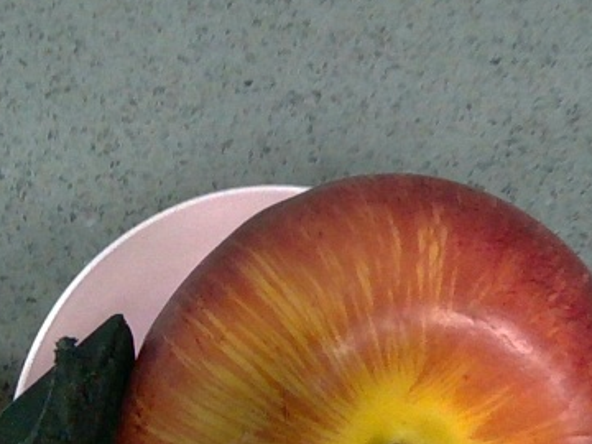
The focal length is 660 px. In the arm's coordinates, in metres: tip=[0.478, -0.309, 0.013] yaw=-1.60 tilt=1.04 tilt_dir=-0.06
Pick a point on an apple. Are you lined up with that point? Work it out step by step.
Apple: at (388, 395)
Spot straight below the gripper: (379, 342)
Gap right in the image ≈ -0.004 m
Gap up in the image ≈ -0.015 m
Image right, in the arm's axes = (cos(yaw), sin(yaw)) = (cos(-1.60), sin(-1.60)) = (-0.029, -1.000)
Image up, in the arm's axes = (-sin(yaw), cos(yaw)) = (1.000, -0.029)
Move = gap right * image right + gap up * image up = -0.004 * (-0.029, -1.000) + (-0.015) * (1.000, -0.029) = (-0.015, 0.004) m
New position = tip + move = (0.478, -0.309) + (-0.015, 0.004) = (0.463, -0.305) m
Distance to move = sqrt((-0.015)^2 + 0.004^2) = 0.016 m
Lined up (within 0.02 m)? 0.016 < 0.02, so yes
